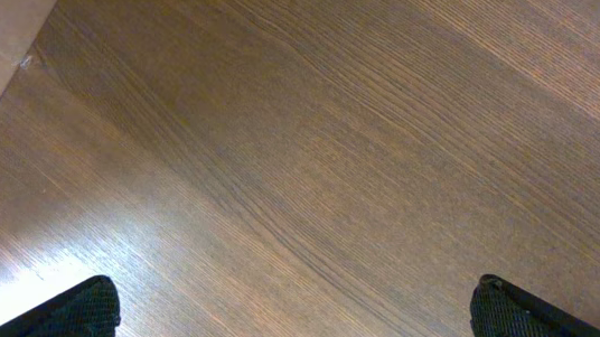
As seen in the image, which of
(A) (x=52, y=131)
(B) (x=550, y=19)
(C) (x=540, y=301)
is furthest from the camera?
(A) (x=52, y=131)

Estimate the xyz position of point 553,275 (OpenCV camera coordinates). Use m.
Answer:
(0.232, 0.098, 0.331)

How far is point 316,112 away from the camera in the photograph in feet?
1.200

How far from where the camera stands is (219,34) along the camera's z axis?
1.252 ft

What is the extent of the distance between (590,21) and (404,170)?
211 mm

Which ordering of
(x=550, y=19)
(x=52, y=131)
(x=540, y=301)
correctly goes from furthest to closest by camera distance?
1. (x=52, y=131)
2. (x=550, y=19)
3. (x=540, y=301)

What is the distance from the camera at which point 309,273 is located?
0.370 m

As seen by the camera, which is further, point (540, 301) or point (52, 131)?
point (52, 131)

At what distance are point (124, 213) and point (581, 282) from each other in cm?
46.1

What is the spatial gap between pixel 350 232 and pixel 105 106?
304 millimetres

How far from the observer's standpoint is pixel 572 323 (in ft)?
0.220

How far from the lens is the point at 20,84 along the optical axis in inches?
16.78

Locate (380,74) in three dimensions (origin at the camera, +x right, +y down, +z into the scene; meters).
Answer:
(0.078, -0.092, 0.355)

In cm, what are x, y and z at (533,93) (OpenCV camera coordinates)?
(21.5, -6.9, 33.1)

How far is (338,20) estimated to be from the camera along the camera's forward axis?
0.361 m

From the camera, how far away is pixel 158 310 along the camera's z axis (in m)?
0.400

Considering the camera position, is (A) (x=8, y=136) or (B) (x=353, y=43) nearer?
(B) (x=353, y=43)

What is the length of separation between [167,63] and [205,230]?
7.29 inches

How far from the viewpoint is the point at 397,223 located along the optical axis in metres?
0.354

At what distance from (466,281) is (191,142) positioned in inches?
12.13

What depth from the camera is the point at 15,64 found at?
0.424m
